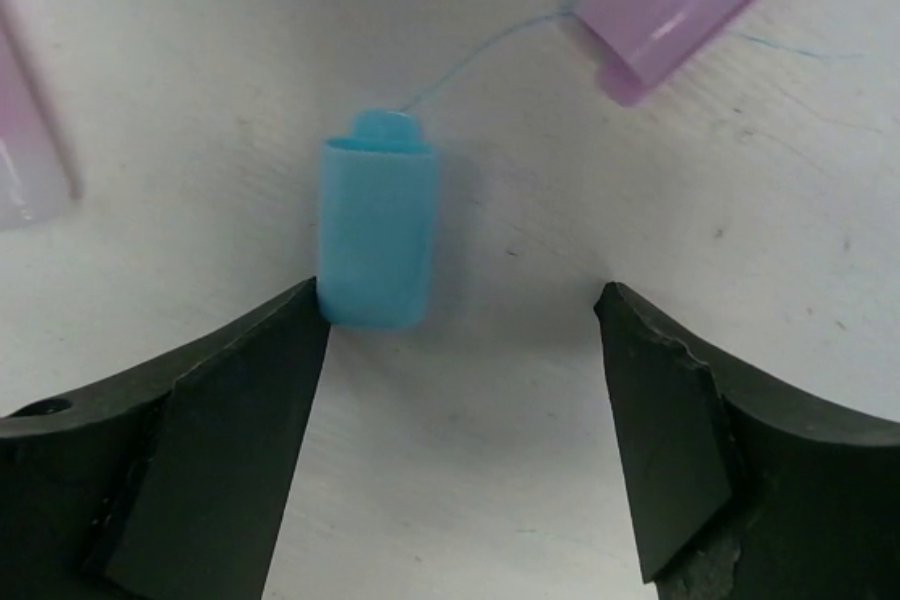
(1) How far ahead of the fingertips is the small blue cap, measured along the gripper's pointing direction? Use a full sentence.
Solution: The approach depth from the fingertips to the small blue cap is about 0.2in.
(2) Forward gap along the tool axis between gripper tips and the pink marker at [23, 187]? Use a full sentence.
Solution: Ignoring sideways offset, the pink marker at [23, 187] is ahead of the fingertips along the tool axis by 0.4in.
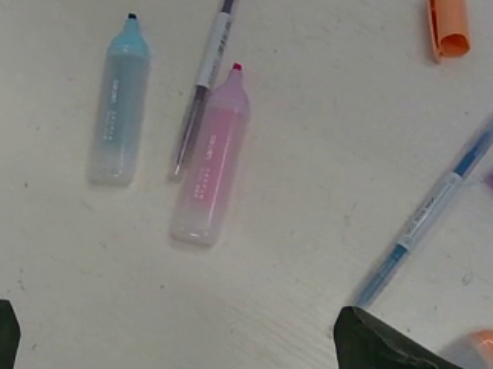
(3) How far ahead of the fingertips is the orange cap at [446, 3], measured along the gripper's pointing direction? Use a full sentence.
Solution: The approach depth from the fingertips to the orange cap at [446, 3] is about 8.8in.
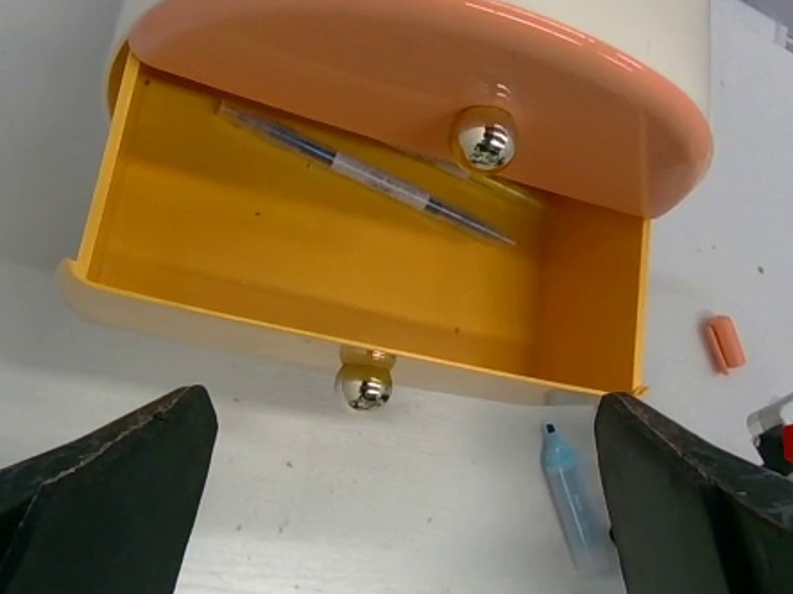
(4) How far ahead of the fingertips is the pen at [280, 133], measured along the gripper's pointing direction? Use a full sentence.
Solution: The approach depth from the fingertips to the pen at [280, 133] is about 7.2in.
